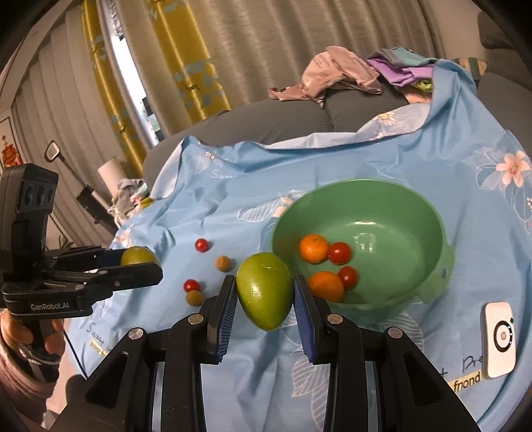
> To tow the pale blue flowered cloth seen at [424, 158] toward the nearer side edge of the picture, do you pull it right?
yes
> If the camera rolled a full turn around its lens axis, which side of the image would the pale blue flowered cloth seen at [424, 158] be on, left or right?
right
